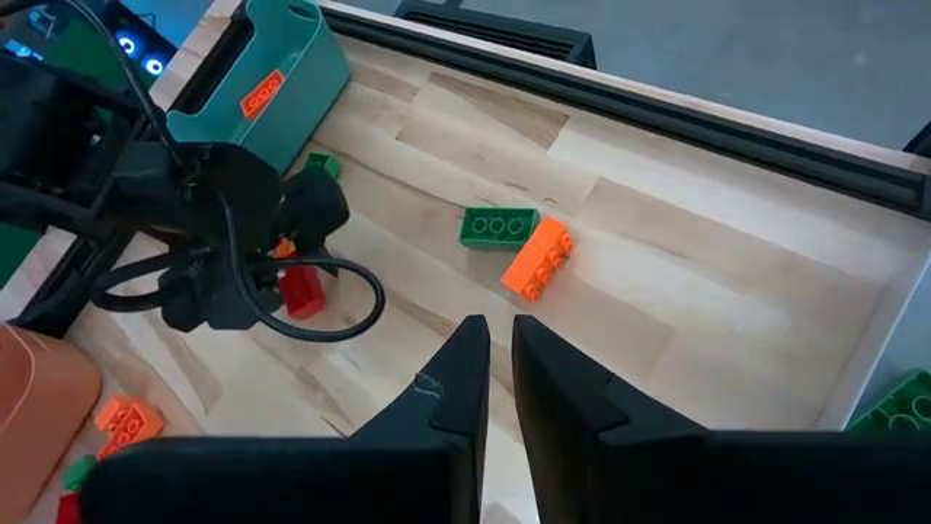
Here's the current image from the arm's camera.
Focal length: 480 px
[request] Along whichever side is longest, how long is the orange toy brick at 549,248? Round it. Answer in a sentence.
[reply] Measured along its longest side, the orange toy brick at 549,248 is about 6 centimeters.
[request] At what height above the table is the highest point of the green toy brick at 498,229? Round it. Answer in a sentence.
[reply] The top of the green toy brick at 498,229 is 2 centimeters above the table.
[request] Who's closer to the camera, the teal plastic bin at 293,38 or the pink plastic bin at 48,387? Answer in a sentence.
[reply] For the teal plastic bin at 293,38 versus the pink plastic bin at 48,387, closer to the camera is the pink plastic bin.
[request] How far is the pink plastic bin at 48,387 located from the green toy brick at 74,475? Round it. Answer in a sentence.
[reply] In the real scene, the pink plastic bin at 48,387 and the green toy brick at 74,475 are separated by 9 centimeters, point to point.
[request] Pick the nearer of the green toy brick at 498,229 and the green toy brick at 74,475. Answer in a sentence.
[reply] When the green toy brick at 498,229 and the green toy brick at 74,475 are compared by distance to the camera, the closer is the green toy brick at 498,229.
